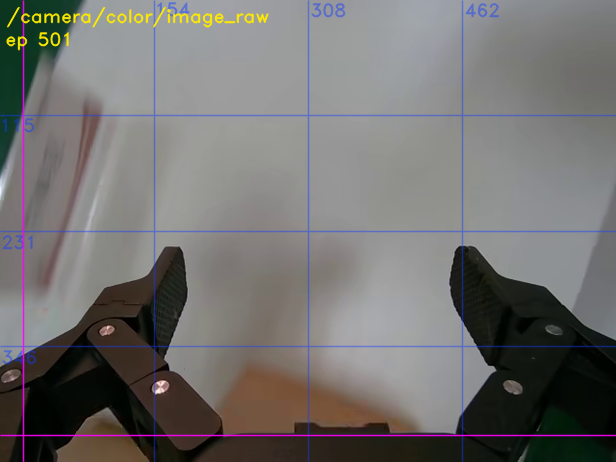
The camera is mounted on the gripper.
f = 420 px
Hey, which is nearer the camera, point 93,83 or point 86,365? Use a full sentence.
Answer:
From the camera's viewpoint, the closer of point 93,83 and point 86,365 is point 86,365.
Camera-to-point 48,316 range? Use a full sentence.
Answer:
Point 48,316 is at a depth of 340 mm.
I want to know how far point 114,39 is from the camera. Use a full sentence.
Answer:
The range from the camera to point 114,39 is 356 mm.
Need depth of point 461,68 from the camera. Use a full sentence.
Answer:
The depth of point 461,68 is 401 mm.
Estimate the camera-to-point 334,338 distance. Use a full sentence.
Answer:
The range from the camera to point 334,338 is 381 mm.
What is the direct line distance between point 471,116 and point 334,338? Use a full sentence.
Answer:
Between point 471,116 and point 334,338, the distance is 244 mm.
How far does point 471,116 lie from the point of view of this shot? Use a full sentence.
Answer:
Looking through the camera, point 471,116 is about 402 mm away.
